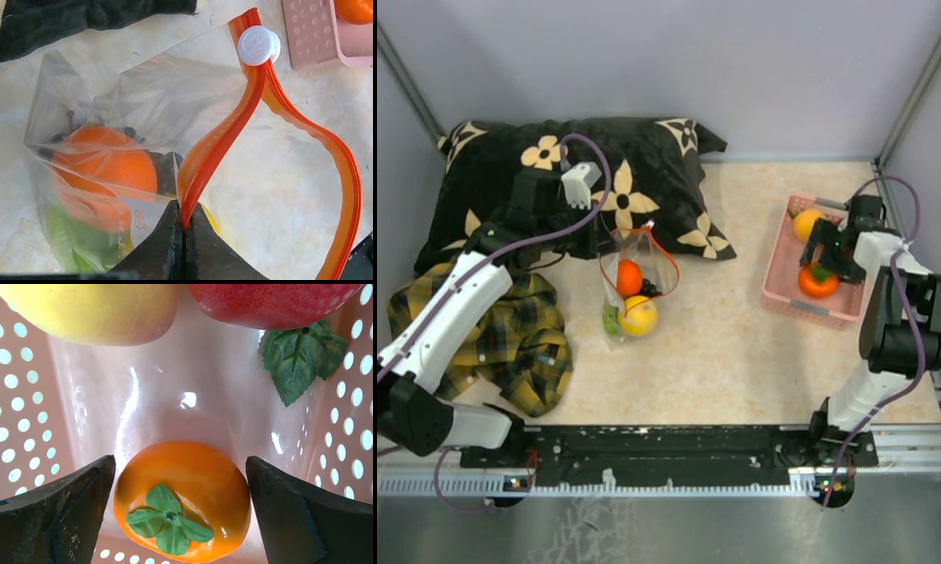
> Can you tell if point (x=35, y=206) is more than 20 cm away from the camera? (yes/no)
Yes.
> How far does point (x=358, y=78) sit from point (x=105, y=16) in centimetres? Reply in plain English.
Somewhere around 38.0 cm.
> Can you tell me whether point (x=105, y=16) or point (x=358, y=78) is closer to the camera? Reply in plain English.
The closer one is point (x=105, y=16).
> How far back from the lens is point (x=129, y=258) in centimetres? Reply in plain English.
It's roughly 8.8 cm from the lens.
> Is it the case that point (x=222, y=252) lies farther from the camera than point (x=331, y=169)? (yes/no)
No.
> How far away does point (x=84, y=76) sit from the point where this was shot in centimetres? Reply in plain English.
It's 36.7 cm away.
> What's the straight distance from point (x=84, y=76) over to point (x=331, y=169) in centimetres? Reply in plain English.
roughly 34.2 cm
